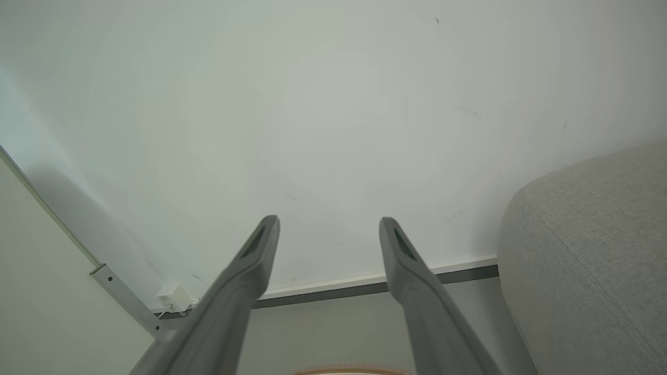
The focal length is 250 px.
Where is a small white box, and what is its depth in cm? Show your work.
Location: (172, 295)
Endpoints: (165, 286), (185, 310)
Span in pixels = sqrt((185 - 165)**2 + (310 - 286)**2) = 31 px
Physical span ~ 11.4 cm
Depth = focal length * physical span / span in pixels = 250 * 11.4 / 31 = 91.9 cm
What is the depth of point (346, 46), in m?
0.457
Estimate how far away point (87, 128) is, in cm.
65.3
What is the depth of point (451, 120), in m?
0.487
